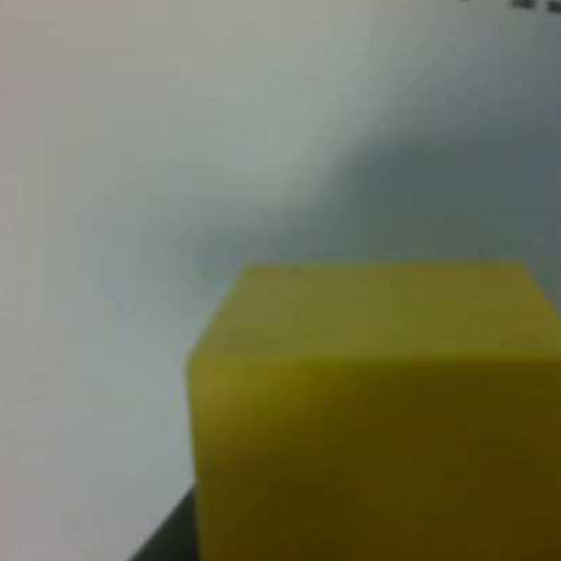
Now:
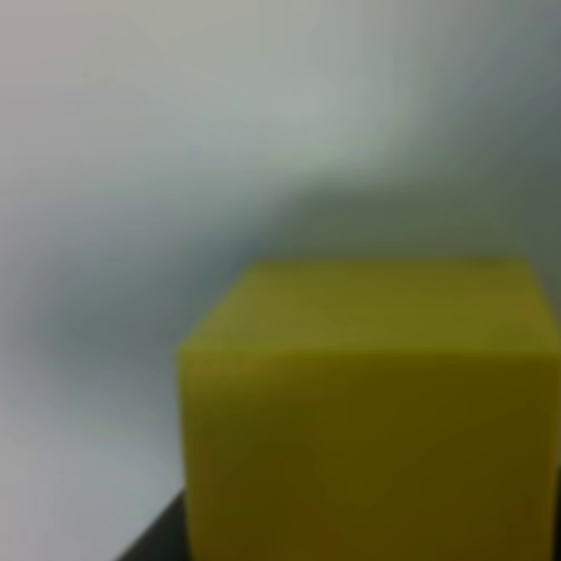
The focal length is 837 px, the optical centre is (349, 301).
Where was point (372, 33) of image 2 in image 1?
[368, 79]
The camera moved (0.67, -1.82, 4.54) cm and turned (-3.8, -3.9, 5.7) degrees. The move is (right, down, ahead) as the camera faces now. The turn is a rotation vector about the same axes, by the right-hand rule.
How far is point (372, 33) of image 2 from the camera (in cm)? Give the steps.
Match in image 1: (368, 79)
Lens distortion: small
With the camera's turn undone = (368, 79) rotated by (3.8, 3.9, -5.7) degrees = (401, 14)
Disparity in x = 401 - 372 = 29 px
Pixels from centre = 401 - 349 = 52 px
Depth = (focal length × move right - pixels from centre × move ahead) / disparity = (837 × 0.67 - 52 × 4.54) / 29 = (560.79 - 236.08) / 29 = 324.71 / 29 = 11.2 cm
